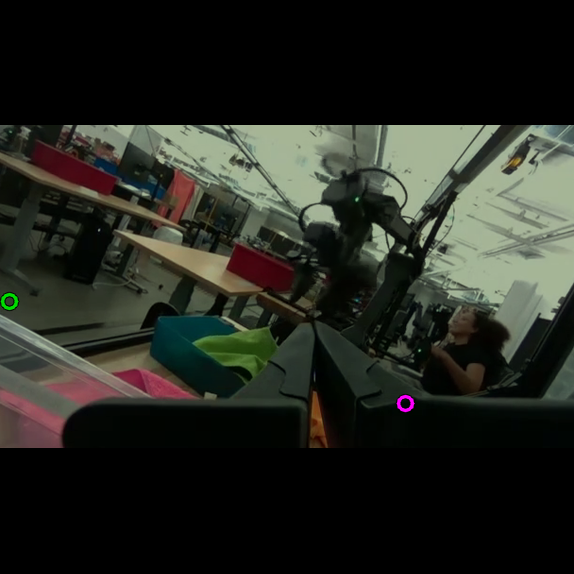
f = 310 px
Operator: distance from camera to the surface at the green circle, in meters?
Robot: 2.11
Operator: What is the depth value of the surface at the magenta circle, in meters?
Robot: 0.04
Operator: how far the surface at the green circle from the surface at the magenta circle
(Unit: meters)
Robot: 2.84
